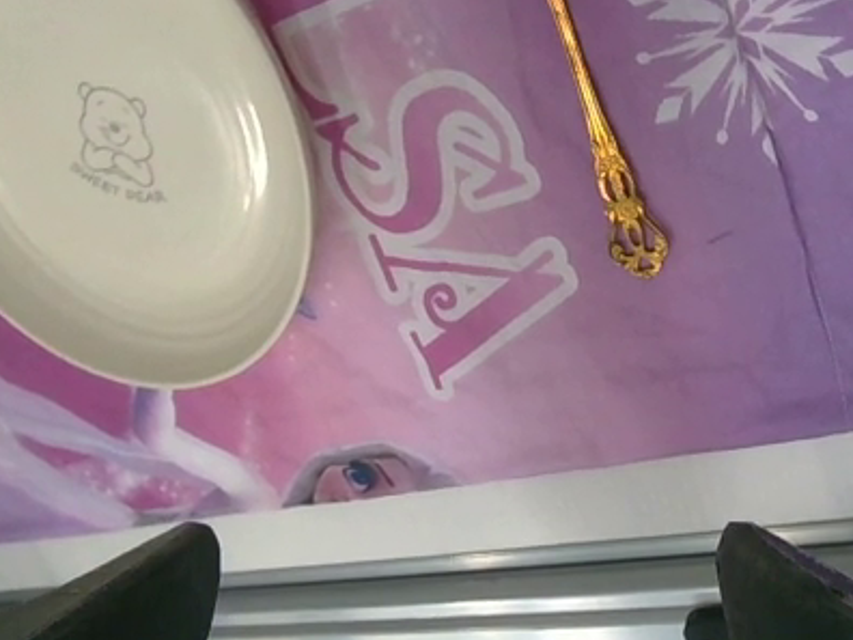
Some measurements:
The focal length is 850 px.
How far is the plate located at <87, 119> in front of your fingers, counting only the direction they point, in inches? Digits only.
8.7
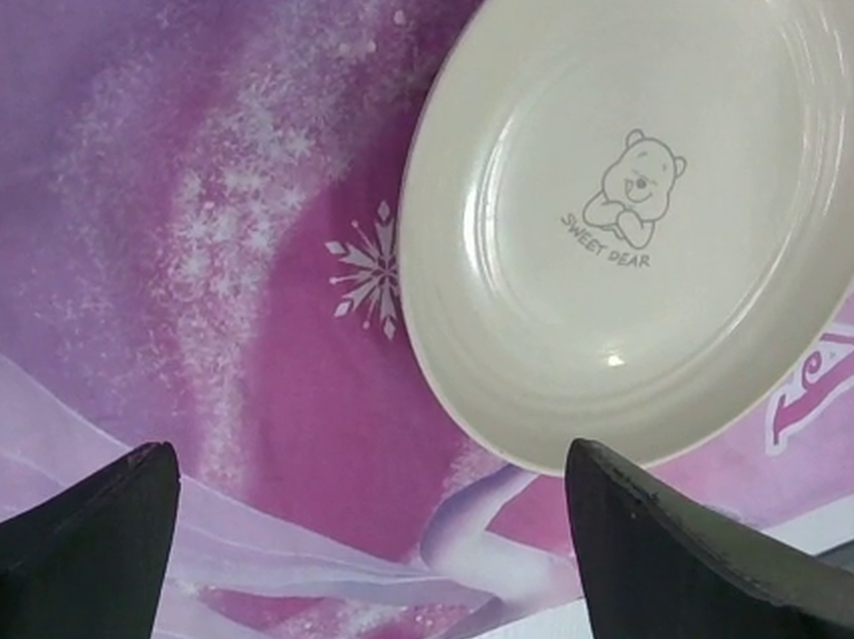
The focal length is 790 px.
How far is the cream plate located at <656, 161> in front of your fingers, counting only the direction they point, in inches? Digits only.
5.8
